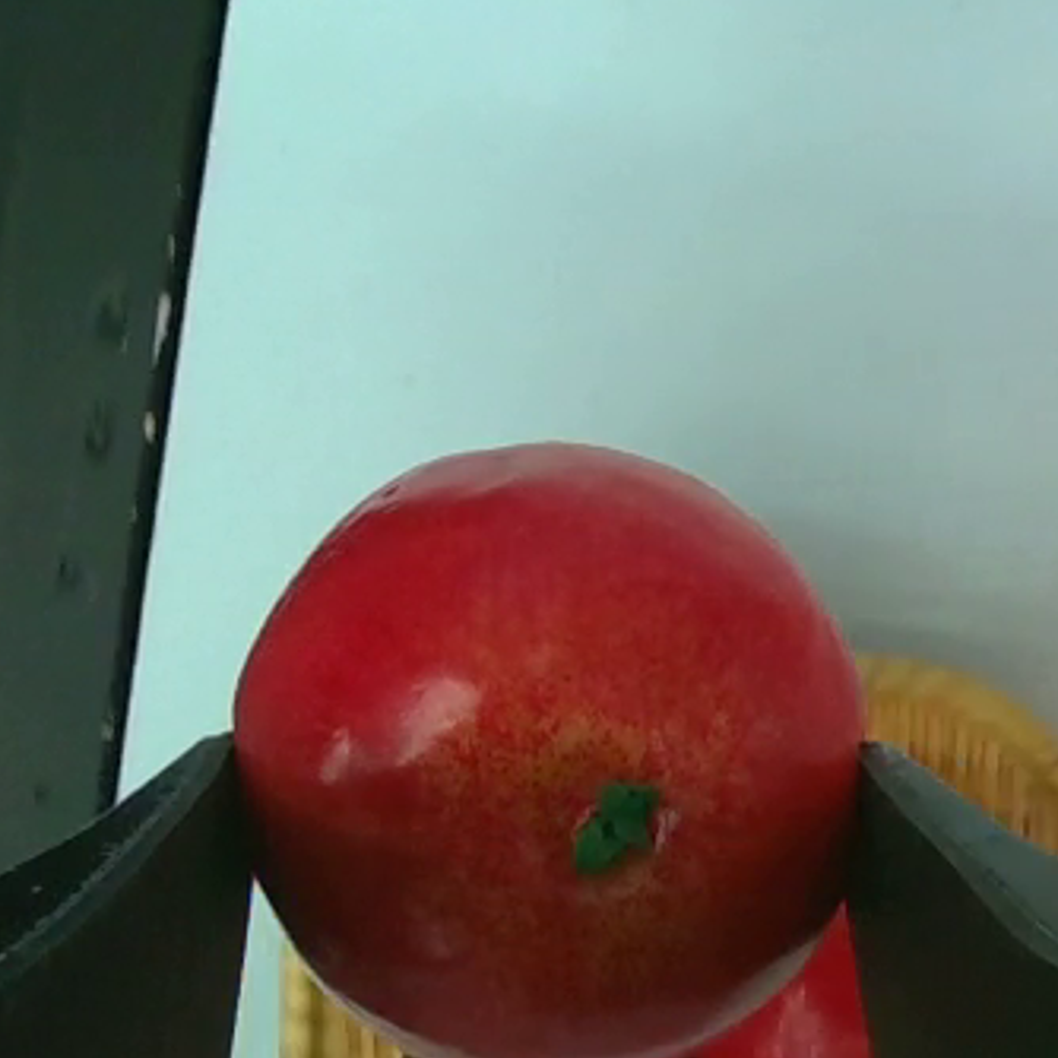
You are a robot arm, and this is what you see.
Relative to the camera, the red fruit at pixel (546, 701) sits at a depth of 0.12 meters.
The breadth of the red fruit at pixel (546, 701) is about 0.07 meters.
